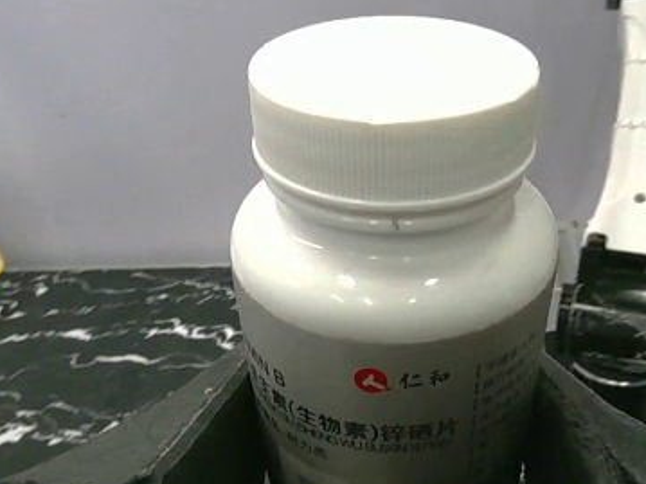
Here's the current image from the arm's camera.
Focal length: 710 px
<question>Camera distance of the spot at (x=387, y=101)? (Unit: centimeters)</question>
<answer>I'd estimate 8.3 cm.</answer>
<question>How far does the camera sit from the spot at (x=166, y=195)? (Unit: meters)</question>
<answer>Estimated at 0.770 m.</answer>
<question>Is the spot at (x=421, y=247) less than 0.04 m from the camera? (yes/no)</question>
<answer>no</answer>
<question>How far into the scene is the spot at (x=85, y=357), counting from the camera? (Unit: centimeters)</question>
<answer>Its depth is about 64.0 cm.</answer>
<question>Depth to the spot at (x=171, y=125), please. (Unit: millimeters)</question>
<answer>It's about 727 mm away.</answer>
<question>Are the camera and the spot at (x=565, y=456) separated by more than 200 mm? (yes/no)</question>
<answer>no</answer>
